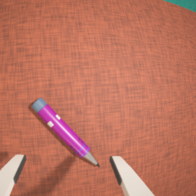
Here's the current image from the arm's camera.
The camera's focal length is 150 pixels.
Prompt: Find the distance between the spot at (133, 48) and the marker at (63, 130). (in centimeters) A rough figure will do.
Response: It comes to 15 cm.

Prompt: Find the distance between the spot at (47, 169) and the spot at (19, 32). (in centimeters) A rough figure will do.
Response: It comes to 18 cm.

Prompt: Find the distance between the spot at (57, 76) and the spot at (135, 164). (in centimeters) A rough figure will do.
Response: It comes to 16 cm.

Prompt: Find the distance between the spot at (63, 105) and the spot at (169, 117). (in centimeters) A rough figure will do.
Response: It comes to 16 cm.

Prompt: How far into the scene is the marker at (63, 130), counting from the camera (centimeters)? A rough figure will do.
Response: 16 cm, roughly.

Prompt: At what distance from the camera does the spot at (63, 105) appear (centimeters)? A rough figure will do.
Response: The depth is 18 cm.

